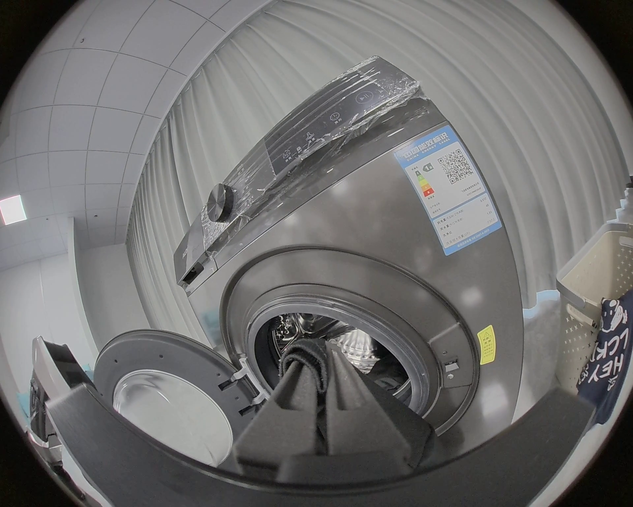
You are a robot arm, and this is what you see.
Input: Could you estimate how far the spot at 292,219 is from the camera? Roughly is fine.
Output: Roughly 20 cm from the viewpoint.
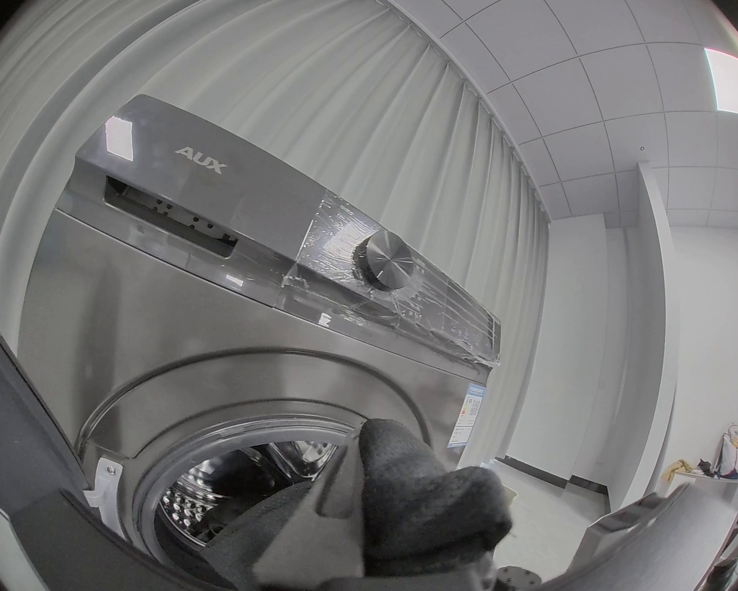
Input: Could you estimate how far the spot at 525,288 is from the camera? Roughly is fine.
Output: Roughly 178 cm from the viewpoint.
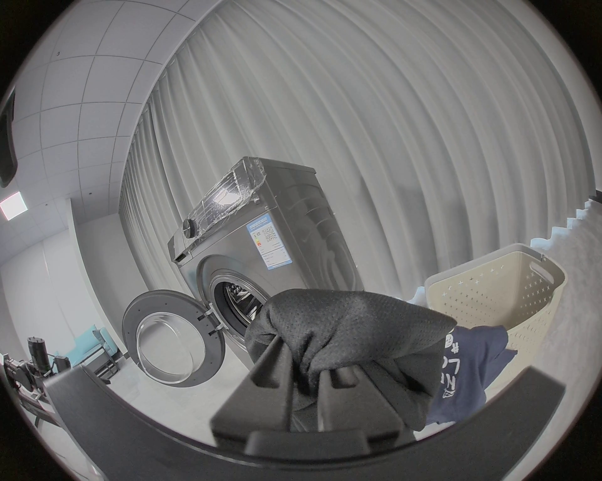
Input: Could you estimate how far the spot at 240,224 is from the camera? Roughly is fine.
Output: Roughly 34 cm from the viewpoint.
